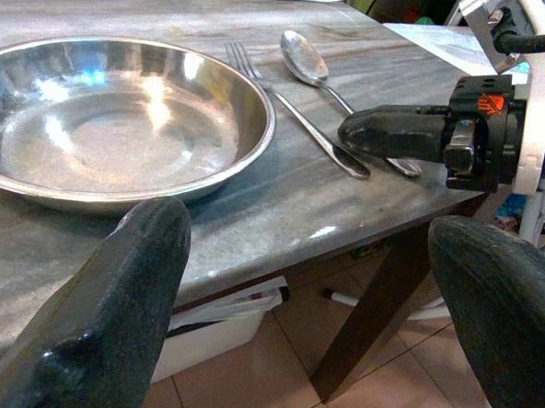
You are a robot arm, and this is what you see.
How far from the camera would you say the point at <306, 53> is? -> ~336 mm
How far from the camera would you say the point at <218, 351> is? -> ~835 mm
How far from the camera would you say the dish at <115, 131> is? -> ~226 mm
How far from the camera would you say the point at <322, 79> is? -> ~331 mm
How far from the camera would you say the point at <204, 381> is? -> ~815 mm
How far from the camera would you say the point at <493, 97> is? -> ~189 mm
